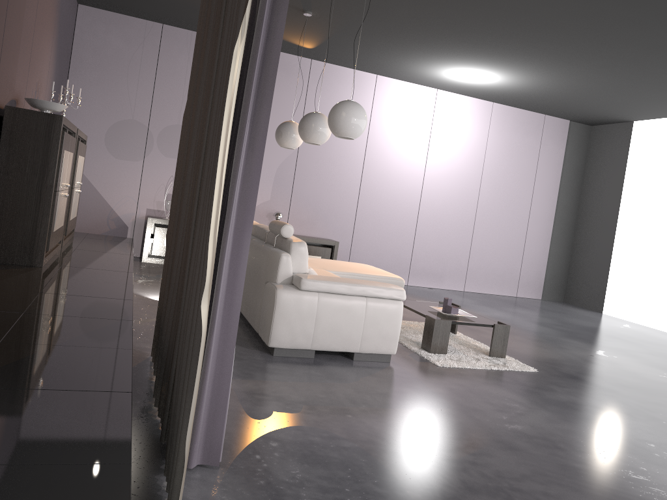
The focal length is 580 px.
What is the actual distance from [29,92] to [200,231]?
3784 mm

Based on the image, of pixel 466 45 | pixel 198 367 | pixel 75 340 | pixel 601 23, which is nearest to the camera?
pixel 198 367

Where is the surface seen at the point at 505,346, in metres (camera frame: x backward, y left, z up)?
(-4.68, -1.39, -1.02)

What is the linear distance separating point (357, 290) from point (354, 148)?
4.68m

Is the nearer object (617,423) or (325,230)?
(617,423)

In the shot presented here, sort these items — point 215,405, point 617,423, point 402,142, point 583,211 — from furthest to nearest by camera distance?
point 583,211
point 402,142
point 617,423
point 215,405

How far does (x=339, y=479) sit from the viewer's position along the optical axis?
7.22ft

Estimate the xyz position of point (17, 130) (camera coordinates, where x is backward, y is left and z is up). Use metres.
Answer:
(-3.94, 2.16, 0.62)

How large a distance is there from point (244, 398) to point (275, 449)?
0.57 meters

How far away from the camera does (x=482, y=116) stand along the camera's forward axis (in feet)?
29.4

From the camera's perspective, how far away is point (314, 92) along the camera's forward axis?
806cm

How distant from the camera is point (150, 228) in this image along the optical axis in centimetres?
708

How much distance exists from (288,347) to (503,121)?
258 inches

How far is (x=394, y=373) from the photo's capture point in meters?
3.79

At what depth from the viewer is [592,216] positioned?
30.9ft

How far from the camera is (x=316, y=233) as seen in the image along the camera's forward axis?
27.0 ft

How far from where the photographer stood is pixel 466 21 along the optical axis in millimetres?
5630

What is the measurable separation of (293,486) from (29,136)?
311 centimetres

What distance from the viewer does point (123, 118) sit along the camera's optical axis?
23.9 feet

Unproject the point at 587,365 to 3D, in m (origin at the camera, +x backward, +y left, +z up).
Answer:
(-4.94, -2.17, -1.23)

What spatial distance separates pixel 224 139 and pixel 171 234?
173 centimetres

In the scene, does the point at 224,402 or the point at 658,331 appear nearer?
the point at 224,402

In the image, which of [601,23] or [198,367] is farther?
[601,23]
